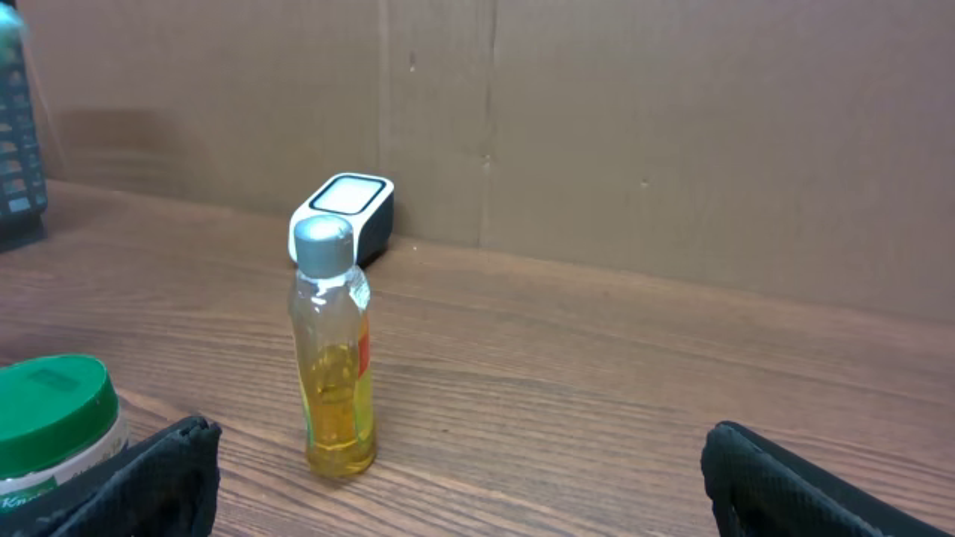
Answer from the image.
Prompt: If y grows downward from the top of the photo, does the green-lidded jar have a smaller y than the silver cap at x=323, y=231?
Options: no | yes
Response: no

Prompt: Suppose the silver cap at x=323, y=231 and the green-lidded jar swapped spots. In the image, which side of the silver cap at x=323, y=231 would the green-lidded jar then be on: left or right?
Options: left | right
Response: right

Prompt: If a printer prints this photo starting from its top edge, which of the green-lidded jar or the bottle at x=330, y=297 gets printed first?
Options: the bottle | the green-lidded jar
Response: the bottle

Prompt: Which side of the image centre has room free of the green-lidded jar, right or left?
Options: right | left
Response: right

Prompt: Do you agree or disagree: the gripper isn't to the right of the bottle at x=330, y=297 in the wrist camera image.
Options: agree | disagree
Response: disagree

